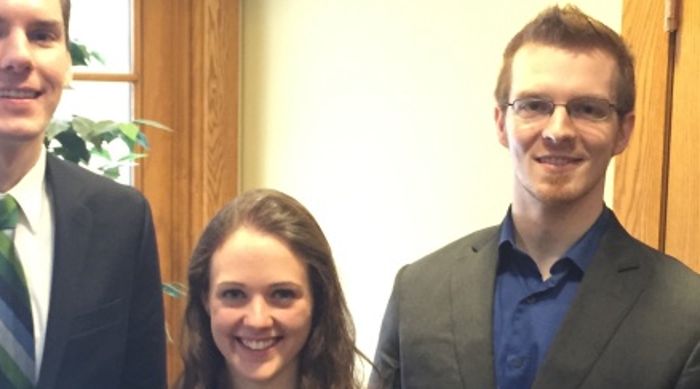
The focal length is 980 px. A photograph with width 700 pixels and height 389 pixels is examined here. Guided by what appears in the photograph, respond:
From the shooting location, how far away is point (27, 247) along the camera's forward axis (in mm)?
1349

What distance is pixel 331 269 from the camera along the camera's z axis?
136 cm

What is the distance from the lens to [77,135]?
2159 millimetres

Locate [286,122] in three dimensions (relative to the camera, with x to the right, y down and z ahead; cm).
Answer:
(-17, -20, 271)

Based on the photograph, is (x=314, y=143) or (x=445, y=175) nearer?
(x=445, y=175)

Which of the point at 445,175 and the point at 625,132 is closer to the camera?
the point at 625,132

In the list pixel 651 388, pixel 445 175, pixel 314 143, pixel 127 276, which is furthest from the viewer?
pixel 314 143

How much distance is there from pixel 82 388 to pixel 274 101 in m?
1.49

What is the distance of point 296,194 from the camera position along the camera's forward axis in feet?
8.83

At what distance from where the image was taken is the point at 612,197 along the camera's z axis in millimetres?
1826

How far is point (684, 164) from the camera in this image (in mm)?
1723

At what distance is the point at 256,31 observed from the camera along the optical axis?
278 centimetres

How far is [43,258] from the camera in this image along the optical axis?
136 cm

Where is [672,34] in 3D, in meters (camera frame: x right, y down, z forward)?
(0.56, -0.28, 1.73)

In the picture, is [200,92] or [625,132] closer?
[625,132]

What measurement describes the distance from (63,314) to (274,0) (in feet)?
5.11

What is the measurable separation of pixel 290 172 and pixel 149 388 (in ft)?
4.11

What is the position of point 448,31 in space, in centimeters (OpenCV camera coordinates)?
(22, -36, 220)

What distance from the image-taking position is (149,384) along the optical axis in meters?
1.51

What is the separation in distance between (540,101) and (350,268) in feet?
4.13

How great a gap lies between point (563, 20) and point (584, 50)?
2.0 inches

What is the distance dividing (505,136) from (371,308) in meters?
1.15

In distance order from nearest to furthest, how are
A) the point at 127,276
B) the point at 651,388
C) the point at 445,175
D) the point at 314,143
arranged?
the point at 651,388
the point at 127,276
the point at 445,175
the point at 314,143
